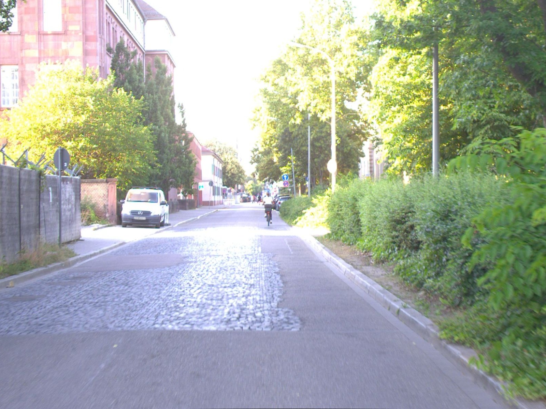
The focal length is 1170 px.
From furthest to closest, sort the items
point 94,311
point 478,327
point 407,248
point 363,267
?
point 363,267 → point 407,248 → point 94,311 → point 478,327

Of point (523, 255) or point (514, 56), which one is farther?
point (514, 56)

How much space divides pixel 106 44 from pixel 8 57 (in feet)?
19.6

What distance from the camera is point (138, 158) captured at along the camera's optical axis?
195ft

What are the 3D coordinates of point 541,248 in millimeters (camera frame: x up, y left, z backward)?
(-342, -2114, -9183)

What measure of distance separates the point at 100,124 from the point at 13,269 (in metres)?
36.0

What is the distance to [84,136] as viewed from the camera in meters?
59.7

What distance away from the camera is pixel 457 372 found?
1037 centimetres

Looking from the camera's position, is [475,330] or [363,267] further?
[363,267]

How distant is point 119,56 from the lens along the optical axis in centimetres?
7492

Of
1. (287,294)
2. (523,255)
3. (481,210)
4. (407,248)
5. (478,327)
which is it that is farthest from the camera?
(407,248)

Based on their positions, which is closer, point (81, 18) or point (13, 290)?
point (13, 290)

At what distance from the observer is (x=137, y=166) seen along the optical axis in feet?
195

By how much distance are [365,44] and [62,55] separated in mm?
18223

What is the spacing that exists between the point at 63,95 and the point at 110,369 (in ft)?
167

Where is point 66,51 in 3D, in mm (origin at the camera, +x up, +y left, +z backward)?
(9159, 12443, -70517)

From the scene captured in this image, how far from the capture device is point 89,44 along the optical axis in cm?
7045

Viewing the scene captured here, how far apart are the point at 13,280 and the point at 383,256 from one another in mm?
8108

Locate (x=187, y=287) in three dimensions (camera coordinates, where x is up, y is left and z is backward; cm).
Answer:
(-149, 154, -2110)

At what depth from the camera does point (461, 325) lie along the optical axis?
13361 millimetres

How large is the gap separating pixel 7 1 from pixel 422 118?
22.9 meters

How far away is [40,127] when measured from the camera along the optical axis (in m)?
58.9

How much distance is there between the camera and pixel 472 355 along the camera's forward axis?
34.5ft
